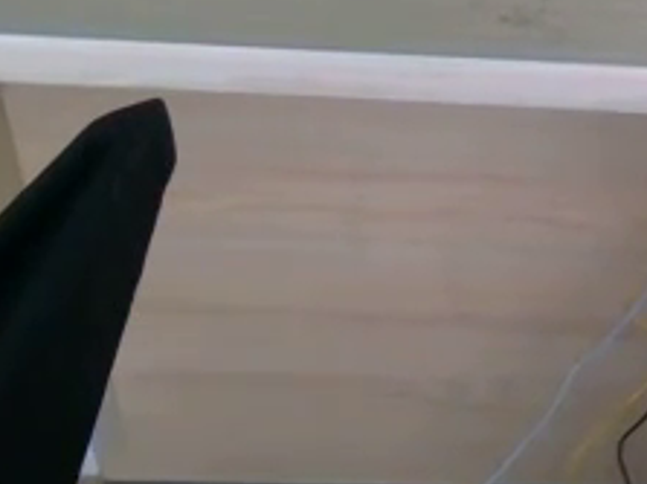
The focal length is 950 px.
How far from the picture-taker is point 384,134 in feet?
2.963

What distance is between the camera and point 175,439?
1277mm

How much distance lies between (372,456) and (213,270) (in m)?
0.364

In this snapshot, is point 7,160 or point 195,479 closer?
point 7,160

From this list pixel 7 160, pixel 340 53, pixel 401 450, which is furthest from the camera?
pixel 401 450

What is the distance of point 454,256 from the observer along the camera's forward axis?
3.278 feet

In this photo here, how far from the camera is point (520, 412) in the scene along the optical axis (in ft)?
3.795

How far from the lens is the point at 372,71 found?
314 mm

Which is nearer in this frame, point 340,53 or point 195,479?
point 340,53

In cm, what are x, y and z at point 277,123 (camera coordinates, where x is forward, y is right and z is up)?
(91.0, -4.1, 11.3)

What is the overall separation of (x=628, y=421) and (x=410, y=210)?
409 mm

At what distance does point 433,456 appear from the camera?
1236 millimetres

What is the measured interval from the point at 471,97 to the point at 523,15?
0.149 ft

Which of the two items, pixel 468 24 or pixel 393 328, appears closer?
pixel 468 24

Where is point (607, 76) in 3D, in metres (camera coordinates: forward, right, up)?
(0.306, 0.096, 0.056)

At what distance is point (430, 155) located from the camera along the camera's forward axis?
3.001 ft

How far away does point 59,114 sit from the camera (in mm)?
926

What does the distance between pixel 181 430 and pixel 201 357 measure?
15.1 centimetres

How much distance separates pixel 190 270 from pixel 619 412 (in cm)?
52.8

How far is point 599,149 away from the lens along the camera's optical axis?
34.67 inches

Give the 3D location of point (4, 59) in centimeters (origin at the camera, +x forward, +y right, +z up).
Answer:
(32.6, -10.3, 6.1)

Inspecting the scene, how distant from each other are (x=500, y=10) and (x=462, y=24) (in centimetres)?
1.9

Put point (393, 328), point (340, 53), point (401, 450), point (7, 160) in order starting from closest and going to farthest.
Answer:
1. point (340, 53)
2. point (7, 160)
3. point (393, 328)
4. point (401, 450)
